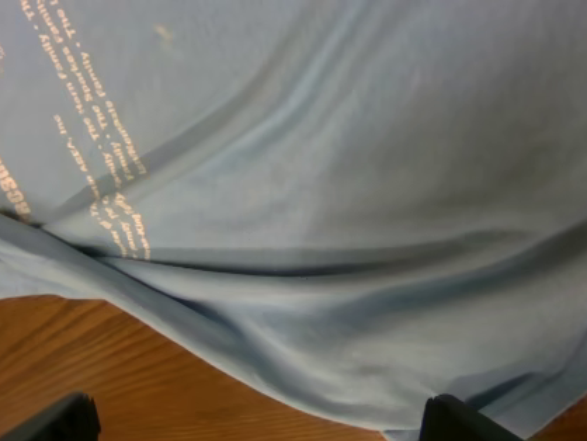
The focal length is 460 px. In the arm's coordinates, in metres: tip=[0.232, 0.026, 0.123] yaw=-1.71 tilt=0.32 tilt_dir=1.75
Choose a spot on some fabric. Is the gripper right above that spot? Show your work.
Fabric: pixel (377, 190)
Where the gripper would land: (350, 186)
Error right in the picture: about 0.011 m
Error up in the picture: about 0.000 m
Picture right, in the arm's axes = (cos(yaw), sin(yaw)) = (cos(-1.71), sin(-1.71)) = (-0.139, -0.990)
Picture up, in the arm's axes = (-sin(yaw), cos(yaw)) = (0.990, -0.139)
Move = error right * picture right + error up * picture up = 0.011 * (-0.139, -0.990) + 0.000 * (0.990, -0.139) = (-0.002, -0.011) m
Goal = tip + move = (0.232, 0.026) + (-0.002, -0.011) = (0.230, 0.015) m
Distance to move = sqrt((-0.002)^2 + (-0.011)^2) = 0.011 m
Lined up (within 0.02 m)? 0.011 < 0.02, so yes
